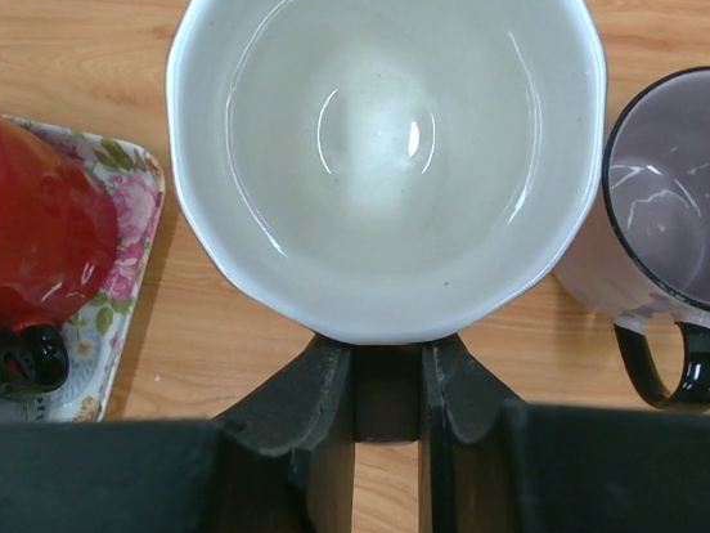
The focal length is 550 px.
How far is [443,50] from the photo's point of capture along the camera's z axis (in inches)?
4.59

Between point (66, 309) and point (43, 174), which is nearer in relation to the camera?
point (43, 174)

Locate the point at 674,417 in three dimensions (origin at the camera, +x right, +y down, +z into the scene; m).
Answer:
(0.020, 0.010, 0.034)

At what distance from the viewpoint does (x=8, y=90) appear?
28.9 centimetres

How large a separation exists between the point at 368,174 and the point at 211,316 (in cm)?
16.5

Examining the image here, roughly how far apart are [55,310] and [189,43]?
0.19 meters

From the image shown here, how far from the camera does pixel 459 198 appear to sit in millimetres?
119

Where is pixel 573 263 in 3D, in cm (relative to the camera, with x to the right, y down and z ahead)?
(9.3, -0.1, 22.9)

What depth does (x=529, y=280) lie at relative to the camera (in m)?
0.10

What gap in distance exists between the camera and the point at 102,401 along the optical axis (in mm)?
251

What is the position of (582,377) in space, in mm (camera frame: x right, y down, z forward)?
(108, 52, 256)

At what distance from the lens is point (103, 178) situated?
277 millimetres

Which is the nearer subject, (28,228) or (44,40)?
(28,228)

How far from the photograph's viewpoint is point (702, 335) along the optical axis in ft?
0.60

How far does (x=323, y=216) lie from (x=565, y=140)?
0.05 metres

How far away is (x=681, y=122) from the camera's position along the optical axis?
216 mm

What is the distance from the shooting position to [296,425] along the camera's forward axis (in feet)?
0.24

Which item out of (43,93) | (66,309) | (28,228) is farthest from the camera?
(43,93)

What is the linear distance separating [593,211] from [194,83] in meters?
0.14

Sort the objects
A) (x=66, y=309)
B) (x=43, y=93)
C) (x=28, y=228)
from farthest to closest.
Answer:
1. (x=43, y=93)
2. (x=66, y=309)
3. (x=28, y=228)

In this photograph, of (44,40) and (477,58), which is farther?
(44,40)

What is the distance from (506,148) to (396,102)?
2.7 cm

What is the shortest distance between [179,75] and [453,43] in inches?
2.21
